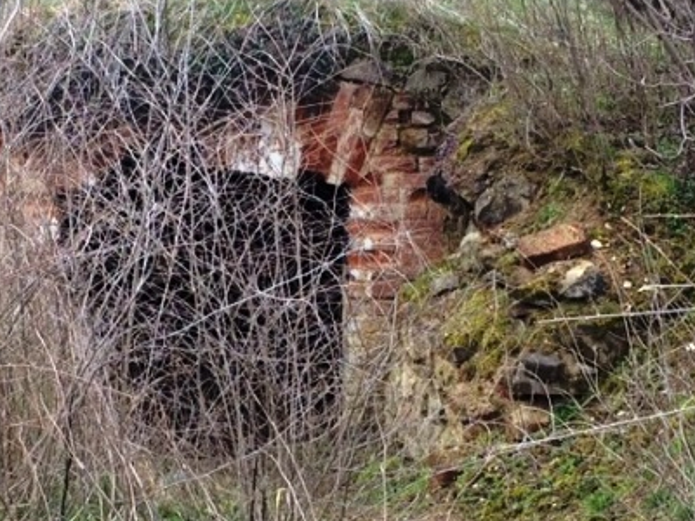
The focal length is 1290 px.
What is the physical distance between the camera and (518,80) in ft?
23.6

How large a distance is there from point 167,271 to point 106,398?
681 millimetres

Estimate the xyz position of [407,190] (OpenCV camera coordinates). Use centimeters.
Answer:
(37, -43, 797)

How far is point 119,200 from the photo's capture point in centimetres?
527

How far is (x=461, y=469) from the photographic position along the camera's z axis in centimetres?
618

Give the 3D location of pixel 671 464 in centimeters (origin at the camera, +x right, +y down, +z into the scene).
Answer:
(108, 68, 426)

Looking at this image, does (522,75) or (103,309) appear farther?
(522,75)

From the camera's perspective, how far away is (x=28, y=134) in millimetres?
5829

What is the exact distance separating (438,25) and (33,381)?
4046mm

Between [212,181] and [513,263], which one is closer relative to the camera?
[212,181]

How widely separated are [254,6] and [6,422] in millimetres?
4072

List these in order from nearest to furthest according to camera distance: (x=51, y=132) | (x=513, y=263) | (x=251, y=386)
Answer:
(x=251, y=386)
(x=51, y=132)
(x=513, y=263)

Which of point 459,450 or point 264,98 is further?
point 264,98

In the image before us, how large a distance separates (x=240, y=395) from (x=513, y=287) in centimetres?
212

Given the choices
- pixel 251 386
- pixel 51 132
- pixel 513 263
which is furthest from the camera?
pixel 513 263

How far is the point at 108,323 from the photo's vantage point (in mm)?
4957

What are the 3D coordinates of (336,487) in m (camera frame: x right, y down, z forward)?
(-0.04, 0.89, 5.04)

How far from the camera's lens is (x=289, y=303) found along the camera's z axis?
15.7ft

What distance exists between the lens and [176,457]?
4.85 m

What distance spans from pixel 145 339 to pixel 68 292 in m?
0.59

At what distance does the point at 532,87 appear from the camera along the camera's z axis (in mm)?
7127

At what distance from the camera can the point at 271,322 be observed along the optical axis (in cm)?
482

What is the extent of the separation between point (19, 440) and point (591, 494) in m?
2.46
